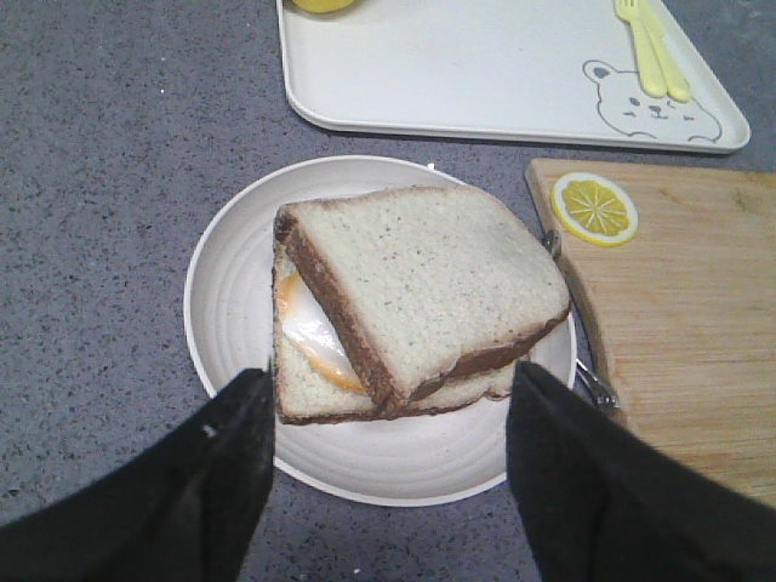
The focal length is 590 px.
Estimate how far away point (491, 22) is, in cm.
52.1
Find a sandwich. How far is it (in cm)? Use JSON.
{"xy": [414, 291], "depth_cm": 27.2}
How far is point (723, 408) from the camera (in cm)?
32.2
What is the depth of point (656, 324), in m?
0.345
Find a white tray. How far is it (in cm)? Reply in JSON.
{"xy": [489, 69], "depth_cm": 47.8}
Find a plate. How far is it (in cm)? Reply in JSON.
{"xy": [416, 461], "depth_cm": 27.9}
